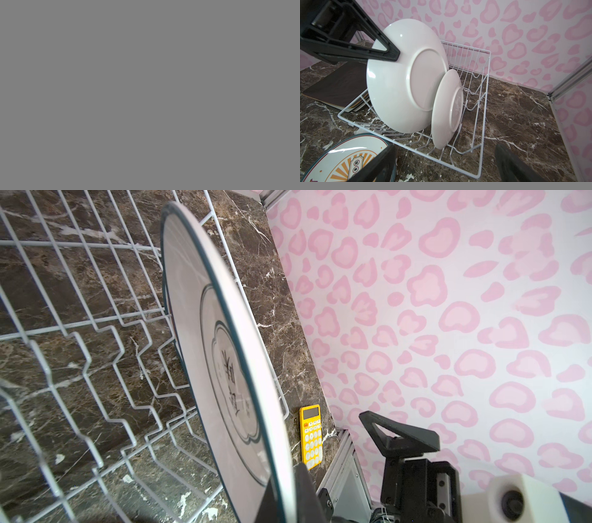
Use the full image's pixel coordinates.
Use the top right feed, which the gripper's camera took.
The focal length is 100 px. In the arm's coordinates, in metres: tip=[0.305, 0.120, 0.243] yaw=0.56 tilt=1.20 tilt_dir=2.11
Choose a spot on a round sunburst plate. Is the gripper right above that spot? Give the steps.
Round sunburst plate: at (339, 157)
Spot straight below the gripper: (440, 174)
Error right in the picture ~ -0.265 m
Error up in the picture ~ 0.035 m
Picture right, in the arm's axes = (cos(yaw), sin(yaw)) = (cos(0.56), sin(0.56)) = (0.847, 0.531)
Picture up, in the arm's axes = (-sin(yaw), cos(yaw)) = (-0.531, 0.847)
Move = error right * picture right + error up * picture up = -0.265 * (0.847, 0.531) + 0.035 * (-0.531, 0.847) = (-0.243, -0.111) m
Target = tip + move = (0.305, 0.120) + (-0.243, -0.111) = (0.062, 0.009) m
Distance to move = sqrt((-0.243)**2 + (-0.111)**2) = 0.267 m
Lined up (within 0.02 m)? 0.267 >= 0.02, so no
